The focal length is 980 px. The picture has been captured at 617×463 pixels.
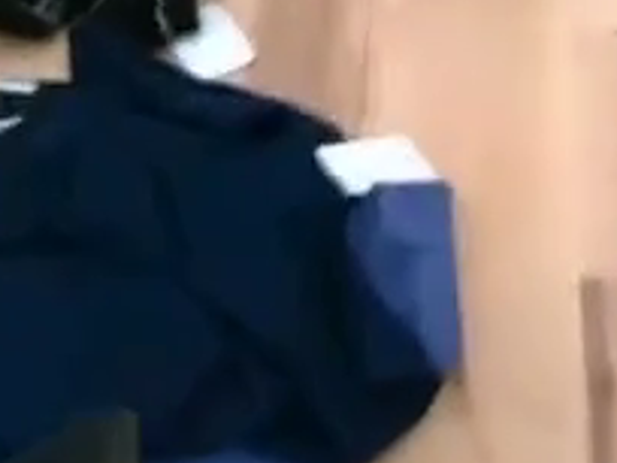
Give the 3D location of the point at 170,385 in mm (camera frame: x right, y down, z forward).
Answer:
(-50, 57, 355)

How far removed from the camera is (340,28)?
522mm

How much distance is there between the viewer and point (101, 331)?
36.0 centimetres

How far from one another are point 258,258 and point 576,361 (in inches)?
5.40

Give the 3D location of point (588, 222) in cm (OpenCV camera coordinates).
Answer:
(12.6, -0.4, 44.1)

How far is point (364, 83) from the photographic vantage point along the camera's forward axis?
49.9 cm

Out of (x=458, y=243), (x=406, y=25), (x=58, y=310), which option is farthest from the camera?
(x=406, y=25)

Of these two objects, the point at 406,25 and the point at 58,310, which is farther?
the point at 406,25

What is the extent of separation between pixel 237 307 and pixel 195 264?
0.092 ft

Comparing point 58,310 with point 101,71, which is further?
point 101,71

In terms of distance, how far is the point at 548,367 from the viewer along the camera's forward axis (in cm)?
39.8

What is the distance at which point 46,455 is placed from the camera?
0.298ft

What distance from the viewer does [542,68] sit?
0.499 meters

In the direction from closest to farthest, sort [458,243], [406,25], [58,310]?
[58,310] < [458,243] < [406,25]

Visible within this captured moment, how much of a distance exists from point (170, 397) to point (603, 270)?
197 millimetres

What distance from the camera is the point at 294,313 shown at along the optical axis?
385 millimetres

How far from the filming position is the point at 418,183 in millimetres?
431

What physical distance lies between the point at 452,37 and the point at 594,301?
0.558 ft

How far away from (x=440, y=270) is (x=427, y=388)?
2.12 inches

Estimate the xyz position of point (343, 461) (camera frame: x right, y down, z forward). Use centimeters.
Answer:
(1.3, 8.6, 36.2)

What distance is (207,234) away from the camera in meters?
0.413
